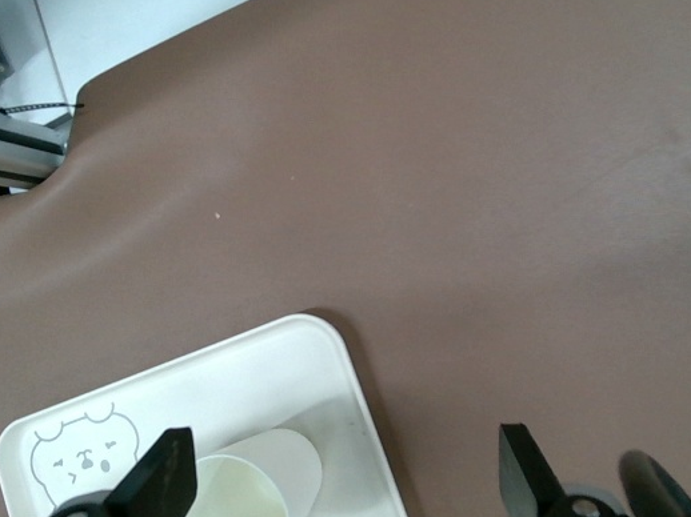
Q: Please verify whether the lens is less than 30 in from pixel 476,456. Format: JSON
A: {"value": true}
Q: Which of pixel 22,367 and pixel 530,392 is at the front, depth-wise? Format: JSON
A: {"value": "pixel 530,392"}
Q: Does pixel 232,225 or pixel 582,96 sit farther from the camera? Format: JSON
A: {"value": "pixel 232,225"}
